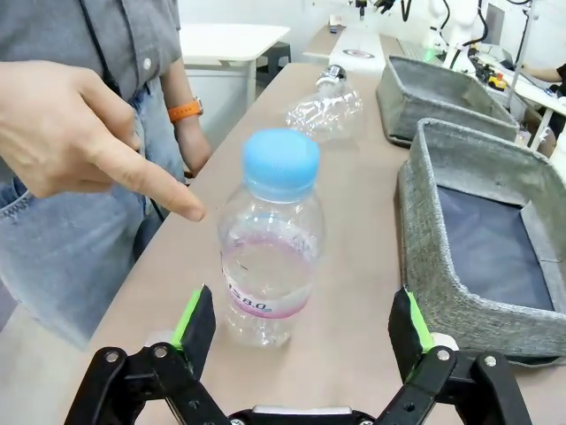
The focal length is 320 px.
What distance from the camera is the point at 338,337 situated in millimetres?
240

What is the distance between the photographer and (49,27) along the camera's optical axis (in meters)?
0.181

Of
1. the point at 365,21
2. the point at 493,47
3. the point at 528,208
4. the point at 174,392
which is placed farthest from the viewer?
the point at 365,21

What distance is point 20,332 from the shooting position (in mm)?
926

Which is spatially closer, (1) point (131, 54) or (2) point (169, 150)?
(1) point (131, 54)

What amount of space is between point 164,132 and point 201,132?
99 mm

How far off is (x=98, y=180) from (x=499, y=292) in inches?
14.37

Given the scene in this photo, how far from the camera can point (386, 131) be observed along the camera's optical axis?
19.41 inches

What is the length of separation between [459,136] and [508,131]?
13.2 centimetres

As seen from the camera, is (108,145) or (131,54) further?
(131,54)

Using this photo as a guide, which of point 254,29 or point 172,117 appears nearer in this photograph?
point 172,117

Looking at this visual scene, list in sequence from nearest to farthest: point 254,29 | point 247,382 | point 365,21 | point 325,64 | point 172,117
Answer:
point 247,382 < point 172,117 < point 254,29 < point 325,64 < point 365,21

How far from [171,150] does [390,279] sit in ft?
1.176

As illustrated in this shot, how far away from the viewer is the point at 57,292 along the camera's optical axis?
308 mm

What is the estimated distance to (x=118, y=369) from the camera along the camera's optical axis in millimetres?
82

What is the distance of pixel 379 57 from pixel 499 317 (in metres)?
1.733

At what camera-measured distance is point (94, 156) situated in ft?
0.551

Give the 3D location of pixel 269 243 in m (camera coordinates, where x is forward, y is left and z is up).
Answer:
(0.141, 0.007, -0.012)

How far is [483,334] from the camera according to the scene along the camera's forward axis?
0.188 m

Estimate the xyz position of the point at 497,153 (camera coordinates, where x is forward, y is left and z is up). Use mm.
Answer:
(372, -292, 87)

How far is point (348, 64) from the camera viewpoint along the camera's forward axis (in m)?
1.473

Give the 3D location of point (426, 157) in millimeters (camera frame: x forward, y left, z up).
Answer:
(297, -140, 60)

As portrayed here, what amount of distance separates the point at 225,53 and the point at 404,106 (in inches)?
25.38
